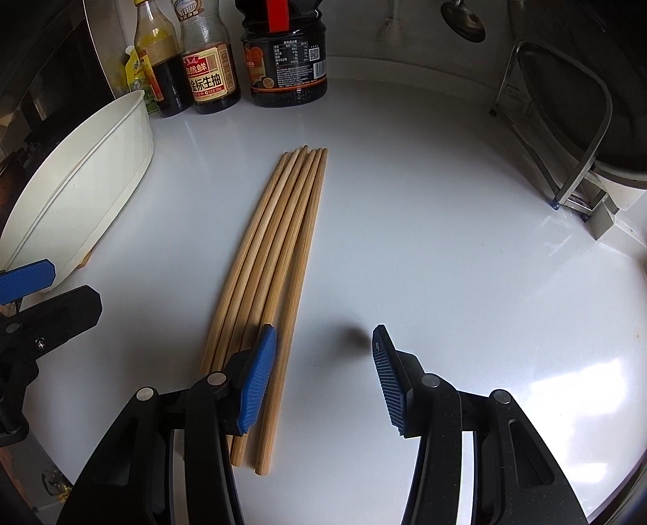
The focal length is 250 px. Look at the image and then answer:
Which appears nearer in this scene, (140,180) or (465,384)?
(465,384)

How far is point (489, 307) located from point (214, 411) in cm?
15.9

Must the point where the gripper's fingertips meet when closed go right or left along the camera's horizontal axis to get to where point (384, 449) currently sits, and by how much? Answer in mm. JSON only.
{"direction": "right", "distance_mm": 29}

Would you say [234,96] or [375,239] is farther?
[234,96]

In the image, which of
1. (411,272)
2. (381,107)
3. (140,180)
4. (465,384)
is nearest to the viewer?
(465,384)

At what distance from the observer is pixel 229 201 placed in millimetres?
177

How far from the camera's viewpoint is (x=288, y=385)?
0.119 metres

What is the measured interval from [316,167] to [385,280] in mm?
109

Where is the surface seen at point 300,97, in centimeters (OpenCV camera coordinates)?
(-3.0, -21.5, 24.3)

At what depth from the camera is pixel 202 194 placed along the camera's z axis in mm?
184

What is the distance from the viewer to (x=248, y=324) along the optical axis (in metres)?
0.130

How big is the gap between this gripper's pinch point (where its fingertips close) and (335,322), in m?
0.013

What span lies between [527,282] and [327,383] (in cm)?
16.2

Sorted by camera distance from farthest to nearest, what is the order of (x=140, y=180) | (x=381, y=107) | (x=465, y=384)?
(x=381, y=107), (x=140, y=180), (x=465, y=384)

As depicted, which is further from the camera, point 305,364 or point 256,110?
point 256,110

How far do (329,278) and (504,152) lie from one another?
0.900ft

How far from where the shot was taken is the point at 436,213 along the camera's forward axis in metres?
0.169

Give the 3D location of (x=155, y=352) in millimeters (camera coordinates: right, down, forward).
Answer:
(-107, 49, 125)

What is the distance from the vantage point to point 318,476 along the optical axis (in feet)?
0.314

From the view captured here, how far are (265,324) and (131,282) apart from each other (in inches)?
4.82

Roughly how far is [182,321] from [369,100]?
12.60 inches

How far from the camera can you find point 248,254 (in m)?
0.150

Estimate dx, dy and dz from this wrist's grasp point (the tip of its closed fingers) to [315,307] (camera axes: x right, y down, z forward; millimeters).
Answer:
(-7, -18, 9)

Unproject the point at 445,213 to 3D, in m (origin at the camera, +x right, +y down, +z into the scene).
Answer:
(0.091, -0.047, 0.170)

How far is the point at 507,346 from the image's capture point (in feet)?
0.402

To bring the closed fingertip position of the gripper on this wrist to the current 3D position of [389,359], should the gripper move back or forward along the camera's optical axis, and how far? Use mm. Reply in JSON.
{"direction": "back", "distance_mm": 39}

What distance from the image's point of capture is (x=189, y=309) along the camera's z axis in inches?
5.43
